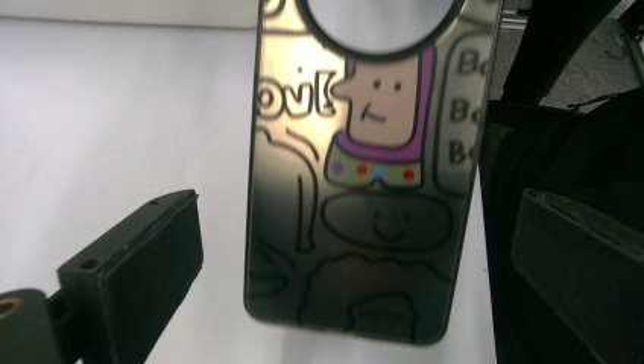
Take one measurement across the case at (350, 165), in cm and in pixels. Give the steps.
Real size ≈ 7.8 cm
Endpoints: (250, 159), (475, 173)
Apparent size = √((475 - 250)² + (173 - 159)²) = 225 px
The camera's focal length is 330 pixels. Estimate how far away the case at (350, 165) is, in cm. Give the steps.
Distance = focal length × real size / apparent size = 330 × 7.8 / 225 = 11.4 cm
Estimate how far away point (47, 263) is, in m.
0.188
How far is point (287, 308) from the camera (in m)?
0.131
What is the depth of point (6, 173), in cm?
21.1
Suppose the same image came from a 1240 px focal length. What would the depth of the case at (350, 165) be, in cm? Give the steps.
Distance = focal length × real size / apparent size = 1240 × 7.8 / 225 = 43.0 cm
